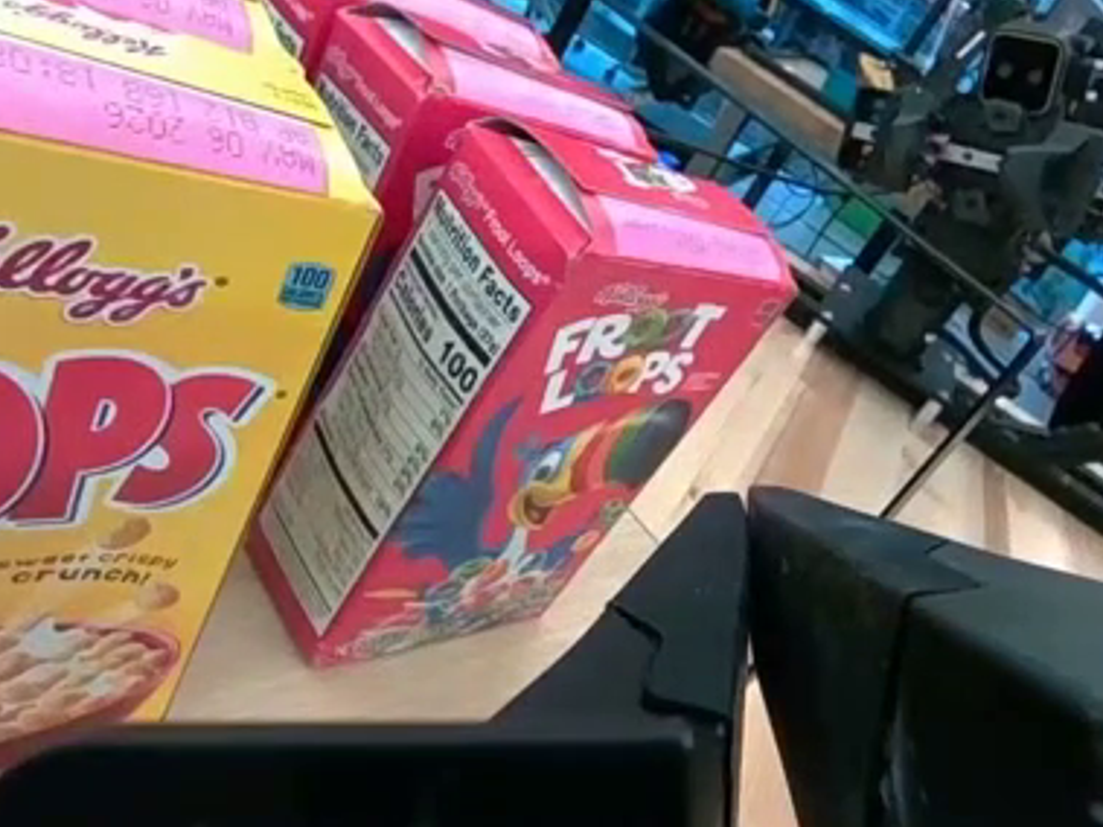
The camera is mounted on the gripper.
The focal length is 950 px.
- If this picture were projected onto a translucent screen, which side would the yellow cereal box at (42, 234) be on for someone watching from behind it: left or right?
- Right.
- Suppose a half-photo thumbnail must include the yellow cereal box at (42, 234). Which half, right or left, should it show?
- Left.
